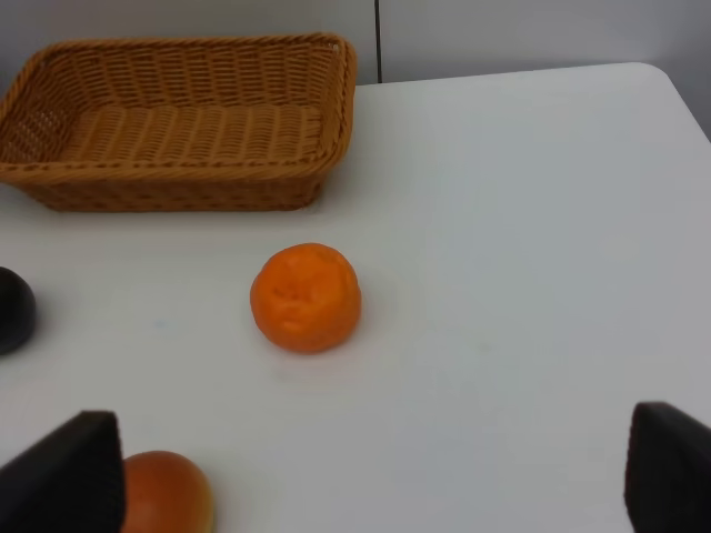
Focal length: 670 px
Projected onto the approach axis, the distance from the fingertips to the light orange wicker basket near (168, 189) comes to 16.0 inches.
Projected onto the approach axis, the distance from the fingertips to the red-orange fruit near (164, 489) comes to 6.6 inches.
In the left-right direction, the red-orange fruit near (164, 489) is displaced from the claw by 3.8 inches to the left.
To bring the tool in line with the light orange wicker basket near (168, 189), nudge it left.
